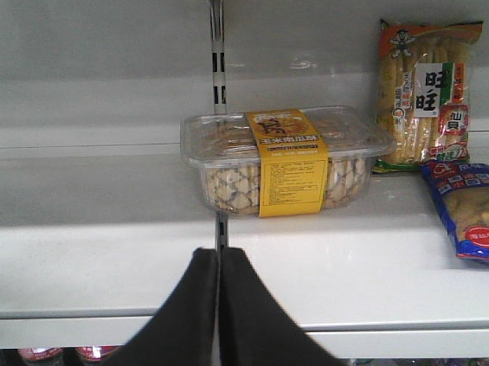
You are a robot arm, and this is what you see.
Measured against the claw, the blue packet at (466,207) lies right.
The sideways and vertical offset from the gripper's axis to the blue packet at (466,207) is 26.0cm to the right and 12.7cm down.
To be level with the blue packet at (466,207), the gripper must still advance 30.8cm.
